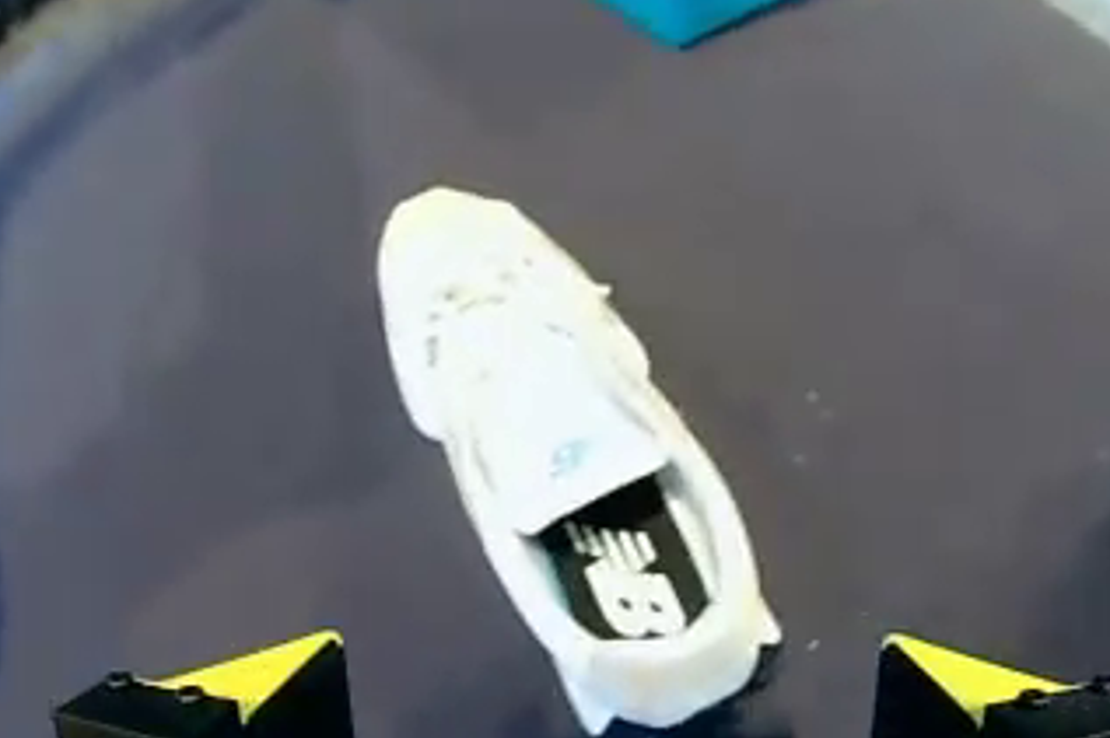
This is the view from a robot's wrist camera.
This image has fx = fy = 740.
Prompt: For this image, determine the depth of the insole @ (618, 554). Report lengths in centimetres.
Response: roughly 29.5 cm

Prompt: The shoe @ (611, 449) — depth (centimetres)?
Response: roughly 26.5 cm

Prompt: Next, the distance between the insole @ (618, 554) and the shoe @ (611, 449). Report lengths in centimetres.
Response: roughly 5.5 cm

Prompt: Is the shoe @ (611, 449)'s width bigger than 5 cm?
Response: yes

